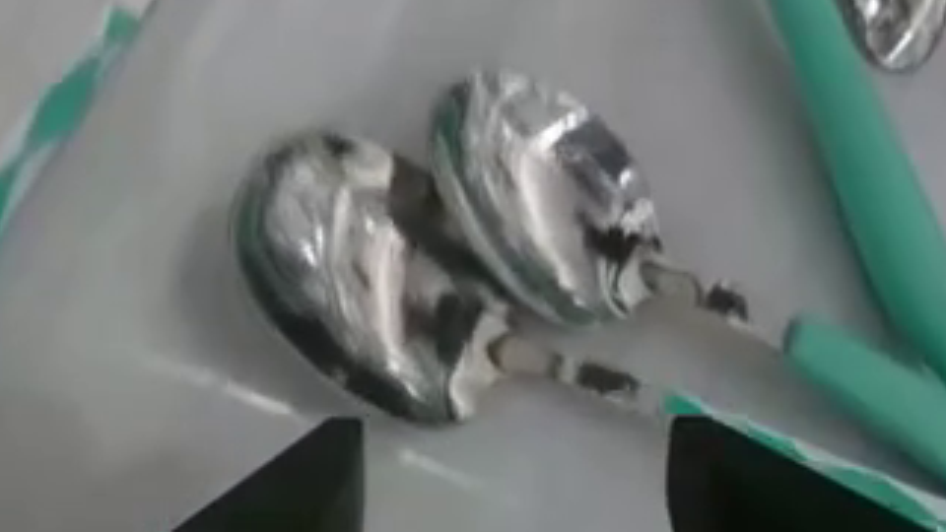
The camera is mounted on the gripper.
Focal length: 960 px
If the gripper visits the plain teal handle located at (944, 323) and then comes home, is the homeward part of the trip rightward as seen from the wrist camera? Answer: no
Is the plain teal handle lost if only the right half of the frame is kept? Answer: no
